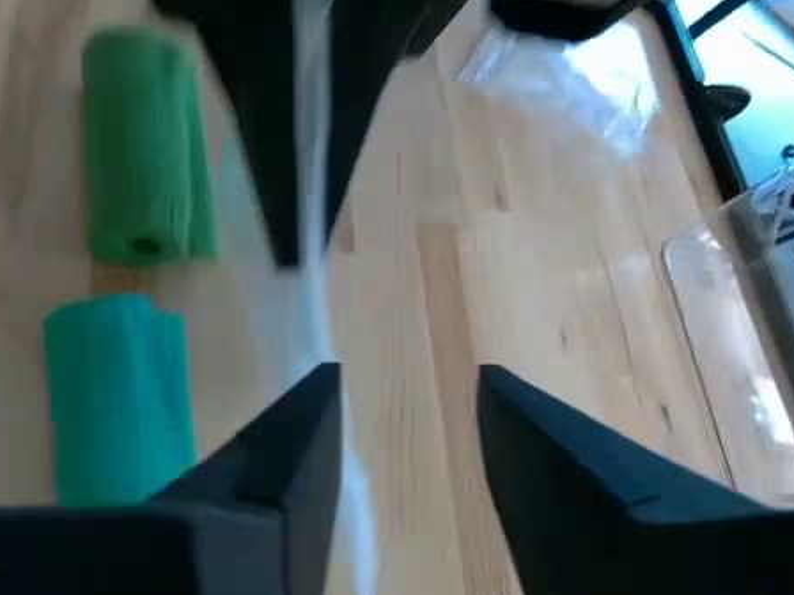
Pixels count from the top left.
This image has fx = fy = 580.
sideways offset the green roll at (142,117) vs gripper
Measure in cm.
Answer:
left by 10.2
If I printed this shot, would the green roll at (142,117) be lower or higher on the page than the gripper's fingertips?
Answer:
higher
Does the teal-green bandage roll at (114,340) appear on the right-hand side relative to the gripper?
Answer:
no
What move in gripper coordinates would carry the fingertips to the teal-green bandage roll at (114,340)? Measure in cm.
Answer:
left by 9.7; down by 3.3; forward by 8.7
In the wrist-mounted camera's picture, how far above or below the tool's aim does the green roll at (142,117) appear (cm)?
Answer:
up by 3.9
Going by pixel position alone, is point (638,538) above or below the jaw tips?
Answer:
below
